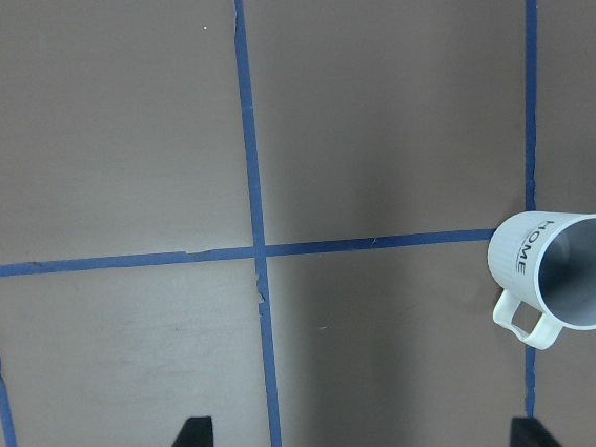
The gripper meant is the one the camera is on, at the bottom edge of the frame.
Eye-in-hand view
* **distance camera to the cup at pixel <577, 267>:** 41.1 cm.
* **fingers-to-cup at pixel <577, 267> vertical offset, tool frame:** Up: 1.9 cm.
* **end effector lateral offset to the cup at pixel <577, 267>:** Right: 20.5 cm.
